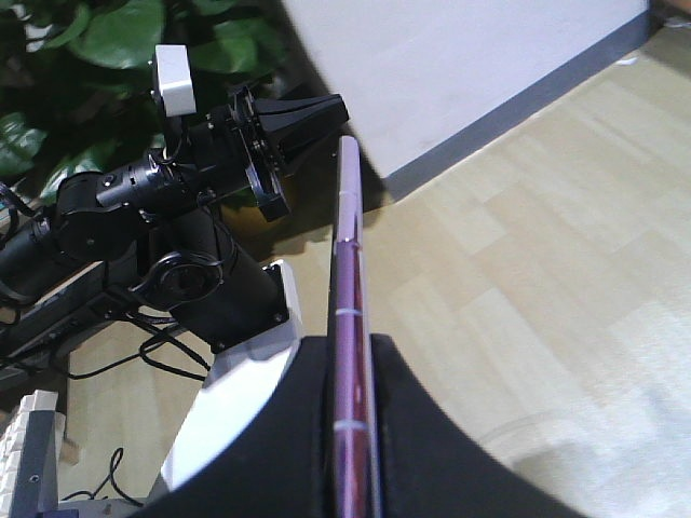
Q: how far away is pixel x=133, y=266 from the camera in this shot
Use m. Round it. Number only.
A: 0.5
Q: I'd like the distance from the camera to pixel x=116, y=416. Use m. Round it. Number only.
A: 1.6
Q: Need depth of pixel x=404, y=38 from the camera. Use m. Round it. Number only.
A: 1.3
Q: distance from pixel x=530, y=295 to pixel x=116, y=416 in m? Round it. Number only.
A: 1.3
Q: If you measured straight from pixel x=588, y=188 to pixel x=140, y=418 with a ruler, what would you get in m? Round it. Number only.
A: 1.4
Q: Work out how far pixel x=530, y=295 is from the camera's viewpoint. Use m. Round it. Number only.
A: 1.3
